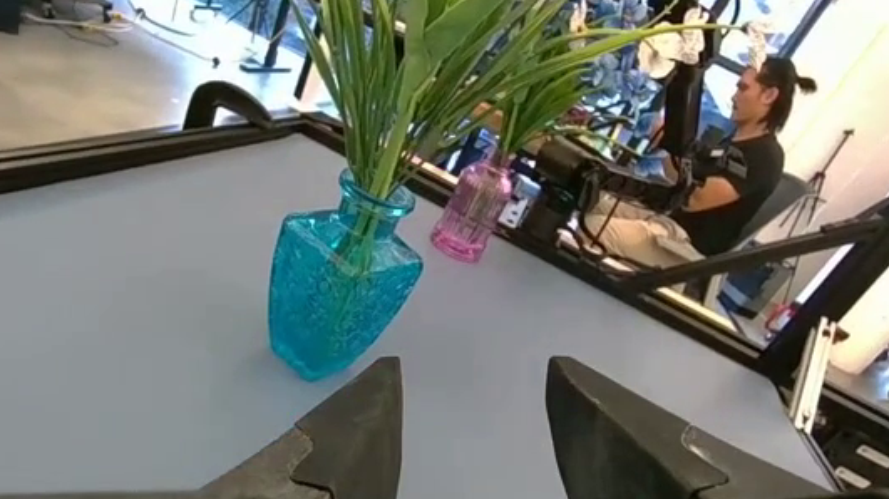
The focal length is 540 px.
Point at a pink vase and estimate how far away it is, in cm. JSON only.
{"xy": [462, 228], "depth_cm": 58.7}
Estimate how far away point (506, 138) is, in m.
0.549
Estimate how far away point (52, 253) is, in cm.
34.3
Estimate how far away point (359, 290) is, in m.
0.309
